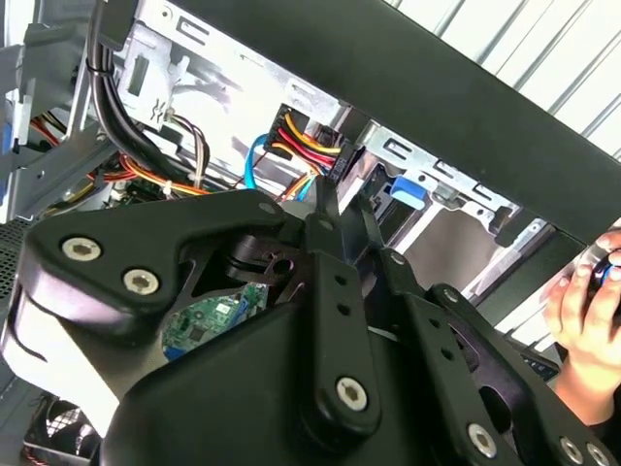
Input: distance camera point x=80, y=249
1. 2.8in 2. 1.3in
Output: 1. 2.8in
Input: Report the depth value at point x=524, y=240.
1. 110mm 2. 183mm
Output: 2. 183mm
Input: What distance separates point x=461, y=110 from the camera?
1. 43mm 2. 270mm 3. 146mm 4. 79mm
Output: 3. 146mm
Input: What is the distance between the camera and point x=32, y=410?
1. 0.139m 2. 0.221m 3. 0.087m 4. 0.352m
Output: 4. 0.352m
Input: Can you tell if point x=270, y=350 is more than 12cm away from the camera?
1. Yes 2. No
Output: 2. No
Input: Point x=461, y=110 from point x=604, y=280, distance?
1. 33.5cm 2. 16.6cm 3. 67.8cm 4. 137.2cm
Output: 1. 33.5cm
